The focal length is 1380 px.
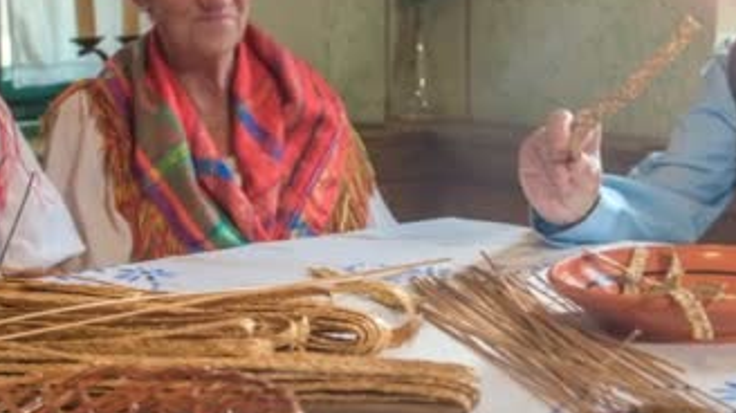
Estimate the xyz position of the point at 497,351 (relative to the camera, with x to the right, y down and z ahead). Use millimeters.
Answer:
(102, 115, 1091)

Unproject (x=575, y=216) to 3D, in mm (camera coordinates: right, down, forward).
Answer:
(239, 11, 1586)

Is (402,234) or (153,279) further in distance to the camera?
(402,234)

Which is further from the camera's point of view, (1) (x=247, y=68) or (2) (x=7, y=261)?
(1) (x=247, y=68)

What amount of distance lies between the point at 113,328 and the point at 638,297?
408 millimetres

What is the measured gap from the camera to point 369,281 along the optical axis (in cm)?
117

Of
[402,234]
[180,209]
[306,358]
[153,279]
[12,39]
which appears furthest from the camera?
[12,39]

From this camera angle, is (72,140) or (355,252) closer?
(355,252)

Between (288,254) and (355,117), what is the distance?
5.46ft

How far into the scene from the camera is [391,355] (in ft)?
3.60

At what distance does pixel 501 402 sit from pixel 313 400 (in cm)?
14

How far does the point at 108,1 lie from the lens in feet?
9.44

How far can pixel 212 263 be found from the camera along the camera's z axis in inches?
60.4

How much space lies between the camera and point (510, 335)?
1124mm

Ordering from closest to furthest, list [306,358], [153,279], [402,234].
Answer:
1. [306,358]
2. [153,279]
3. [402,234]

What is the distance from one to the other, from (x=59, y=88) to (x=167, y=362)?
2.04 metres

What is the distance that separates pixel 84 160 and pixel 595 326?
3.91 feet

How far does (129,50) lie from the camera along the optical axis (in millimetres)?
2269

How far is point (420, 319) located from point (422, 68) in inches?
82.1

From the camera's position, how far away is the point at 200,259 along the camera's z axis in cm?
156

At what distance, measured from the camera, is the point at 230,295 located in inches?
40.3

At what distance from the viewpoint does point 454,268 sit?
1.46m

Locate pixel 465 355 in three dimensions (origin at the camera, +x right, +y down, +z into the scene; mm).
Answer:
(78, 119, 1101)
